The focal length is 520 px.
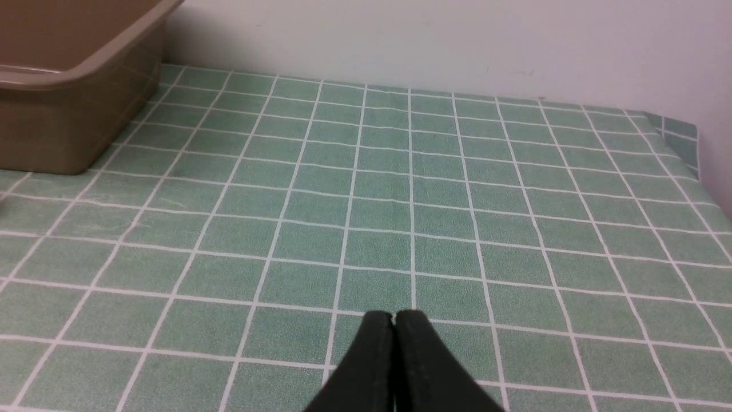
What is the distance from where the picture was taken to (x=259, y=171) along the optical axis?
43.8 centimetres

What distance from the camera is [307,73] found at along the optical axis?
59.5 centimetres

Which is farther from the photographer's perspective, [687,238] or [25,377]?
[687,238]

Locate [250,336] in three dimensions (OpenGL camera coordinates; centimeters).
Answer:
(-7.3, -7.0, -30.2)

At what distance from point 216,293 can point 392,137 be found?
0.25 metres

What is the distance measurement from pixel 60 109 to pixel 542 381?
357 mm

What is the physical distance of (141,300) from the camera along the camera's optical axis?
0.32 m

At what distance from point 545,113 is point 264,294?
392 mm

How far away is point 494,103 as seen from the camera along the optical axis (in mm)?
584

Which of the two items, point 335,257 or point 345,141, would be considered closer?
point 335,257

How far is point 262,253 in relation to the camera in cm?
35.8

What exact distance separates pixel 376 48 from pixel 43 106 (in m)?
0.33

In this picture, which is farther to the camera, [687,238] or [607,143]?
[607,143]

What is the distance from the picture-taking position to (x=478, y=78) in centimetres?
58.8

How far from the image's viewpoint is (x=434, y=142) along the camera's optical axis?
503 mm

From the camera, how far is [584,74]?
580 millimetres

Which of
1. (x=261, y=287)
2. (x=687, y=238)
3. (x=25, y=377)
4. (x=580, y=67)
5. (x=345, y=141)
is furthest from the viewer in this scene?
(x=580, y=67)

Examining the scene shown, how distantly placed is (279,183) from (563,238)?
0.23 meters

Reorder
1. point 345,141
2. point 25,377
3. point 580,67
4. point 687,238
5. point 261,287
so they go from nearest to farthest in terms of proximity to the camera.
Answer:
point 25,377, point 261,287, point 687,238, point 345,141, point 580,67

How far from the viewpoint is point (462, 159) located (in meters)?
0.48

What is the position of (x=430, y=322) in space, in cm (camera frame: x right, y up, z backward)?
(3.3, -6.7, -32.3)

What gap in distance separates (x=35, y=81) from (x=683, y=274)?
458 mm

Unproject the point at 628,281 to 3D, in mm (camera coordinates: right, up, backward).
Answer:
(177, -46, -368)
